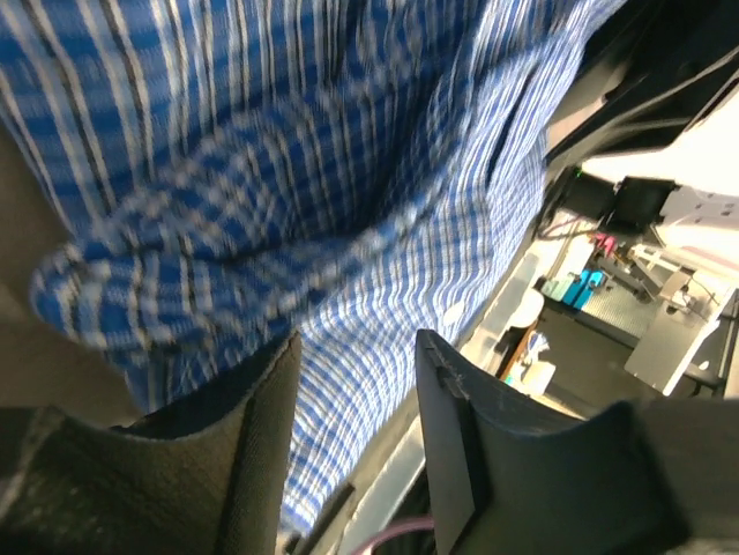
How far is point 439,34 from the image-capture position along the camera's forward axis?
0.499ft

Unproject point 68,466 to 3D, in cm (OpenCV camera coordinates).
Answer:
(-2.5, 1.5, 3.7)

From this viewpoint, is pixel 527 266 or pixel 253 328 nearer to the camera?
pixel 253 328

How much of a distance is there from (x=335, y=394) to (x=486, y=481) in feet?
0.36

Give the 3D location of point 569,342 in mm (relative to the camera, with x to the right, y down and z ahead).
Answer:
(1857, 584, 4205)

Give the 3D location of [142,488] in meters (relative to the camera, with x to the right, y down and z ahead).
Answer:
(-0.025, 0.023, 0.049)

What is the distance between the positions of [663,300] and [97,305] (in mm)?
1437

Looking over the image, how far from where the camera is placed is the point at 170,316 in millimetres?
107

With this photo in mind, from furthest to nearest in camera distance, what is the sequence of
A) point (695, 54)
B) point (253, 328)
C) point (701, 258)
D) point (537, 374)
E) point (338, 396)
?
point (537, 374) > point (701, 258) > point (695, 54) > point (338, 396) > point (253, 328)

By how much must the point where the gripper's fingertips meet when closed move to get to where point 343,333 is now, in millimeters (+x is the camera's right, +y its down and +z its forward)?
(-7, 2, 23)

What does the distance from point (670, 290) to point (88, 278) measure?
4.657 feet

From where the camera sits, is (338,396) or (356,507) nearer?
(338,396)

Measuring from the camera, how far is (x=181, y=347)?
0.374 feet

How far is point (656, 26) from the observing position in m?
0.25

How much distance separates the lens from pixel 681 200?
21.69 inches

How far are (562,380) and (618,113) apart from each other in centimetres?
404.4

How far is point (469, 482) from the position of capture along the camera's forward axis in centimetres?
7.8

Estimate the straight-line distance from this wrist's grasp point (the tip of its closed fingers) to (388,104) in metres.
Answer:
0.08

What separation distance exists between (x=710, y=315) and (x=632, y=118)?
3.750ft

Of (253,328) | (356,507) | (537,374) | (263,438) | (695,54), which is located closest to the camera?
(263,438)

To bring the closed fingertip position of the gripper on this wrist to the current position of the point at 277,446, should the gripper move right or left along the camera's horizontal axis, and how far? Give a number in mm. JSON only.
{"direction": "left", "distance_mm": 19}

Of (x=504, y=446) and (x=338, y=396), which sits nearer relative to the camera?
(x=504, y=446)

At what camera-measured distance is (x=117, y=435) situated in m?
0.04

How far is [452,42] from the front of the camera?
0.15 meters

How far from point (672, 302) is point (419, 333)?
134.9 centimetres

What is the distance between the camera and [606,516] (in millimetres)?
43

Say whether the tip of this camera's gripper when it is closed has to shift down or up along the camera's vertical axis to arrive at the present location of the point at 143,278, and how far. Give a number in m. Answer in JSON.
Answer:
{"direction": "up", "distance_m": 0.019}
